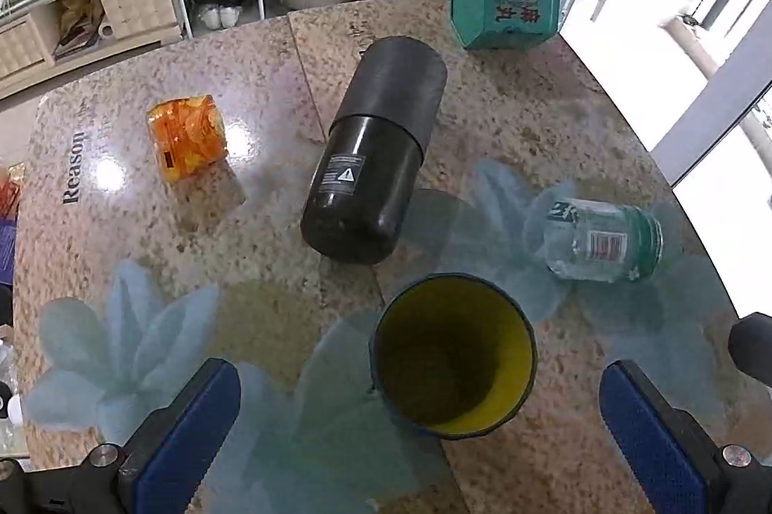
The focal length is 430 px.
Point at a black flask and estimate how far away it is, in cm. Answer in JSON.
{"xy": [374, 161], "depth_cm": 27.6}
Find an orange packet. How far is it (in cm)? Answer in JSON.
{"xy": [187, 137], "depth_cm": 28.1}
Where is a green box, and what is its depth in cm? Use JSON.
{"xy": [504, 2], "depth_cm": 37.8}
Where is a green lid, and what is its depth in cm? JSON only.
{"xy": [645, 245], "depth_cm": 29.7}
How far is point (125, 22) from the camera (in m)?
1.18
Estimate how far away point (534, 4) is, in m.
0.39
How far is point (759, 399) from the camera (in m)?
0.32
